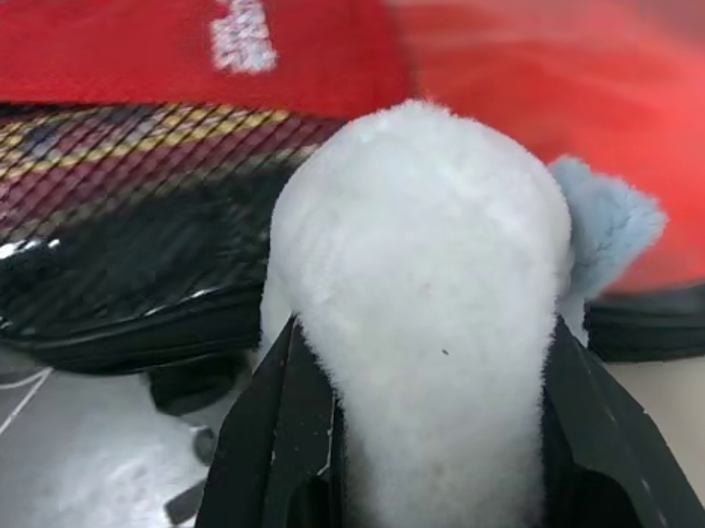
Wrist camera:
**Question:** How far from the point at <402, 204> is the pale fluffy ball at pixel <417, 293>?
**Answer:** Around 11 mm, point to point.

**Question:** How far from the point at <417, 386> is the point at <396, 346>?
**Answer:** Around 5 mm, point to point.

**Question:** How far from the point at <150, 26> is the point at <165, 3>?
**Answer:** Around 9 mm, point to point.

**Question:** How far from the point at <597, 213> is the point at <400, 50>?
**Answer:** Around 91 mm, point to point.

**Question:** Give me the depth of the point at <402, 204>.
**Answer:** Depth: 72 mm.

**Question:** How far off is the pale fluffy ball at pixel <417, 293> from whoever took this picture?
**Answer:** Its depth is about 68 mm.

